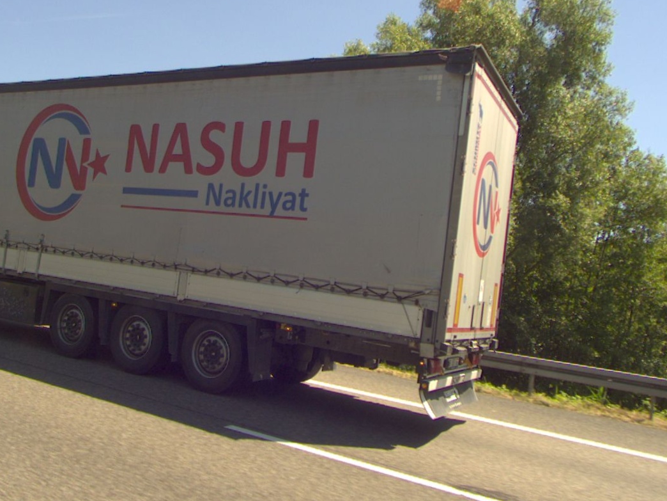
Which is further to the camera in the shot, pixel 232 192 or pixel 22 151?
pixel 22 151

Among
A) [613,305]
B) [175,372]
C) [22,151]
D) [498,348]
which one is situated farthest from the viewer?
[613,305]

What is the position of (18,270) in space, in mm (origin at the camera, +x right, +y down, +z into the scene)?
(-4963, 289, 9483)

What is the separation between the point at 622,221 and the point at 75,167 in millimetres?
24903

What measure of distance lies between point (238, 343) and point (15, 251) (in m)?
4.43

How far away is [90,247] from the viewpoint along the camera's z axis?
29.2 feet

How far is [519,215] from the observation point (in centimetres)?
638

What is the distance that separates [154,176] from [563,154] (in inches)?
203

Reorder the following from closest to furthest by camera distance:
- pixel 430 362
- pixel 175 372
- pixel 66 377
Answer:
1. pixel 430 362
2. pixel 66 377
3. pixel 175 372

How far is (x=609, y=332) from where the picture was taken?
1023 inches

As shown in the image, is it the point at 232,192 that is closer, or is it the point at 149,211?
the point at 232,192

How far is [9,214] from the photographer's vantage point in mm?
9801

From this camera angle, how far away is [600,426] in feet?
32.9

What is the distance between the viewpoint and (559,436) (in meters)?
8.57

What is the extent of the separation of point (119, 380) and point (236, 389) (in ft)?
5.17

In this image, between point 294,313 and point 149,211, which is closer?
point 294,313

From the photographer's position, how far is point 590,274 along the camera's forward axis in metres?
30.9

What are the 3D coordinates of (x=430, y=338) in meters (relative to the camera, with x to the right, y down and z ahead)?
(0.99, 0.89, 6.63)

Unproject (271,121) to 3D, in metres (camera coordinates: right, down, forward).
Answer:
(-0.78, -1.52, 7.79)

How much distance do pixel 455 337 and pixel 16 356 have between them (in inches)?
240

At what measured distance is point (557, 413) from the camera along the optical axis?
10.7 metres

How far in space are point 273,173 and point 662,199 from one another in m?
21.3

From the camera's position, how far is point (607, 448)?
326 inches
